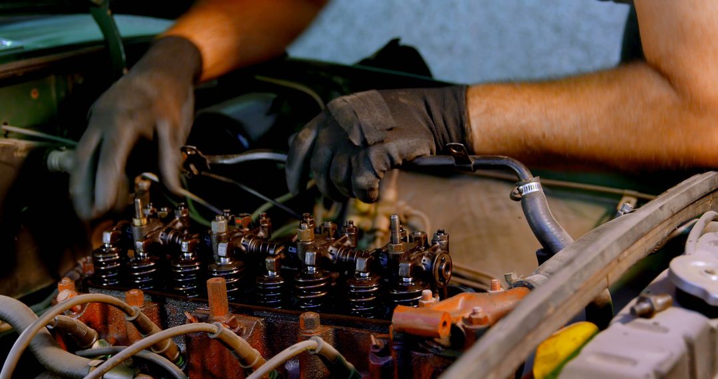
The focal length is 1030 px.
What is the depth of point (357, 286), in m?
0.913
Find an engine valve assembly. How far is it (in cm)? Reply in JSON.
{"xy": [272, 261], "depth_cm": 96.0}
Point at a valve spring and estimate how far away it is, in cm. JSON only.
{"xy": [312, 289], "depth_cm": 93.4}
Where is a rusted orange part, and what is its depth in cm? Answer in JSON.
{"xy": [455, 312], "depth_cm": 77.7}
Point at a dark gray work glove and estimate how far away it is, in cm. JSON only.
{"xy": [374, 138], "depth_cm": 102.4}
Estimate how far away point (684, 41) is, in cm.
104.7
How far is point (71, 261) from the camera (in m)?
1.183
